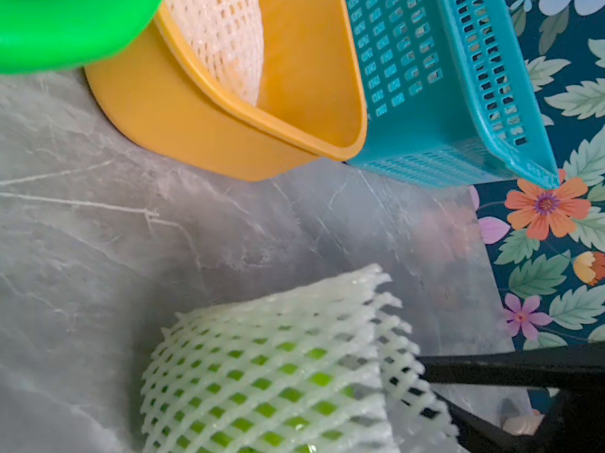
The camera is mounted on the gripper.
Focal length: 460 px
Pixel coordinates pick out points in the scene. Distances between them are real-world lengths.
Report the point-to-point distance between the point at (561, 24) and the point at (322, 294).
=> About 27.9 in.
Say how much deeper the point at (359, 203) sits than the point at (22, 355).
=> About 10.9 in.
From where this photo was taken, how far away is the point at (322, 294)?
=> About 6.4 in.
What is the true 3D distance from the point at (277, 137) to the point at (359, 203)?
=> About 8.3 in.
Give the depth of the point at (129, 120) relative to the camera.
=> About 7.7 in.
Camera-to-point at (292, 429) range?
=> About 5.5 in.
